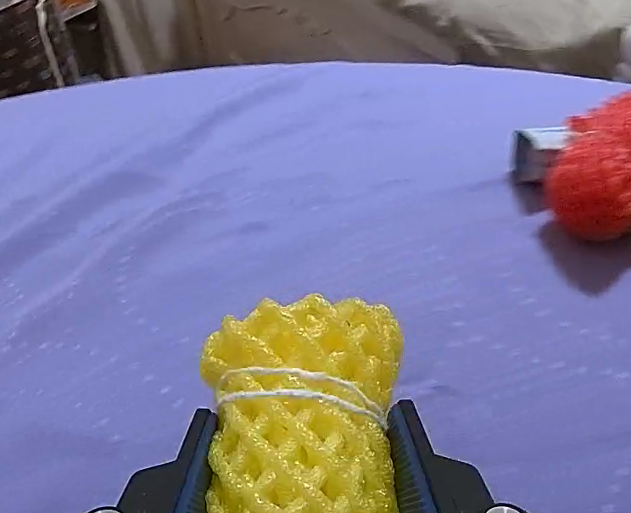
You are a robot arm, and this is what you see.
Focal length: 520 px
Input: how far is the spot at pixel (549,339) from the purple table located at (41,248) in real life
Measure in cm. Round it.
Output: The distance of the purple table located at (41,248) from the spot at pixel (549,339) is about 23 centimeters.
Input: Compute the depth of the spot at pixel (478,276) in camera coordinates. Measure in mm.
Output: From the lens, the spot at pixel (478,276) is about 202 millimeters away.
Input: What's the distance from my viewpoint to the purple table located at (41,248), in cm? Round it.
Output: Looking through the camera, the purple table located at (41,248) is about 23 centimeters away.
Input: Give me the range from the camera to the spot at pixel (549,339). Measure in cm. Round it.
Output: From the lens, the spot at pixel (549,339) is about 18 centimeters away.
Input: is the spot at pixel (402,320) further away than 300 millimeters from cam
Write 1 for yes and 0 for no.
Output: 0
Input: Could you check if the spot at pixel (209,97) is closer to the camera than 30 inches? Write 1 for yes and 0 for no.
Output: 1
